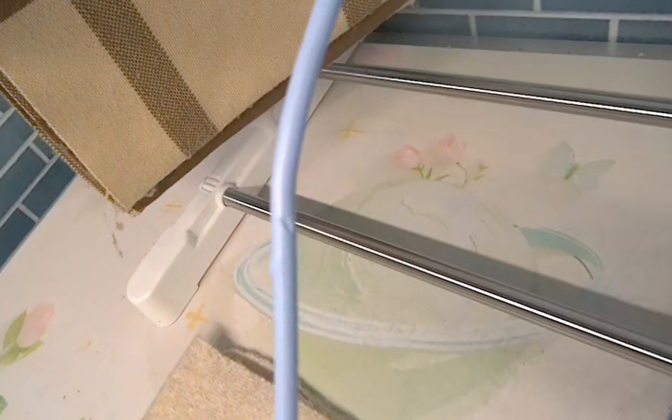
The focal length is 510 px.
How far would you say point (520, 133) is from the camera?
44.6 centimetres

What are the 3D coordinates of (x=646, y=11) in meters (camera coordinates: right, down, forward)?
(0.258, -0.158, 0.462)

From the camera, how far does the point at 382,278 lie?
40.7 centimetres

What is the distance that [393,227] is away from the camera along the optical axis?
42.9 centimetres

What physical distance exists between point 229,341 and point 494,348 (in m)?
0.20

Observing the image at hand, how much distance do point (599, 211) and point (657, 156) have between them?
0.06 metres

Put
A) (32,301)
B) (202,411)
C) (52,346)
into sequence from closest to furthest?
(202,411) < (52,346) < (32,301)

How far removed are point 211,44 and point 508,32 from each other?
0.34 m

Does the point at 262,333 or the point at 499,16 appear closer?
the point at 262,333

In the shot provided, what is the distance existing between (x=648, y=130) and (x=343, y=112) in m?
0.25

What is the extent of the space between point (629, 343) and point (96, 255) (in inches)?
18.37

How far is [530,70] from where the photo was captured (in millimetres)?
486

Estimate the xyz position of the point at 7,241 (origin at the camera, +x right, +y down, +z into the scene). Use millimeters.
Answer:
(-422, 38, 608)

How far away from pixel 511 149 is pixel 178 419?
1.072 ft

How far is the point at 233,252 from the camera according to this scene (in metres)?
0.46

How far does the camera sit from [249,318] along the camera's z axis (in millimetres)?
420

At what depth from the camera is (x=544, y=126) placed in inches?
17.45

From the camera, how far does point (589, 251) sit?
37.3 centimetres

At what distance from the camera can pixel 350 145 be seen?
49.6 centimetres

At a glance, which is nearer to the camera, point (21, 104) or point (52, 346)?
point (21, 104)

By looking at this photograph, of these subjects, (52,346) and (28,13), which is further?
(52,346)

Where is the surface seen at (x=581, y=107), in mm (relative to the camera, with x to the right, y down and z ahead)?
(193, -78, 437)

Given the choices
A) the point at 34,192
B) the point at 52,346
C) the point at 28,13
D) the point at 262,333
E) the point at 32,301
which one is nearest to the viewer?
the point at 28,13
